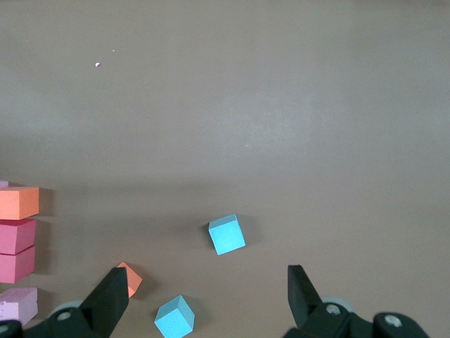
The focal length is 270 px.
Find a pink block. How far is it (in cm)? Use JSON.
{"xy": [17, 234], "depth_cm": 54.8}
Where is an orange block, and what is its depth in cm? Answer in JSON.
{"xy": [19, 201], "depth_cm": 54.0}
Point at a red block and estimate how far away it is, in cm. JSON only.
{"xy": [17, 265], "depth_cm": 55.8}
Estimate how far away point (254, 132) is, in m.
0.603
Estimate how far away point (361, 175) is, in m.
0.614
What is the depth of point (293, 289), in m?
0.138
